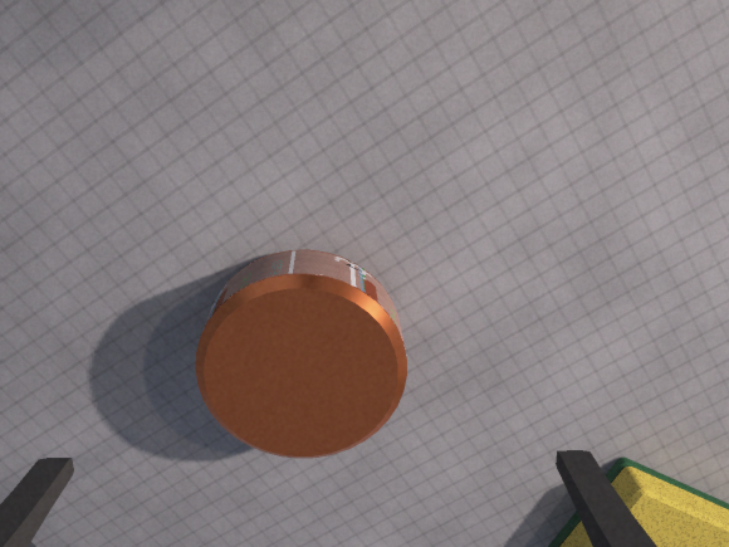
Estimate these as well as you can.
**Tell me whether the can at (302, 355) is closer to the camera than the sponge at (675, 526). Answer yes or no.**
yes

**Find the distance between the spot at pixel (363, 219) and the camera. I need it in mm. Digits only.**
279

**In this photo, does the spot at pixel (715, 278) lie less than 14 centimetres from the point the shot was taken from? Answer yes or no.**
no

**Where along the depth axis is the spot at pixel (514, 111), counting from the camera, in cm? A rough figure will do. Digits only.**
27

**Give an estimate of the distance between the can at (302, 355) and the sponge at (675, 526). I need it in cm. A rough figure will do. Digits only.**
20

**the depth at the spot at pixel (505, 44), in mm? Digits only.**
256

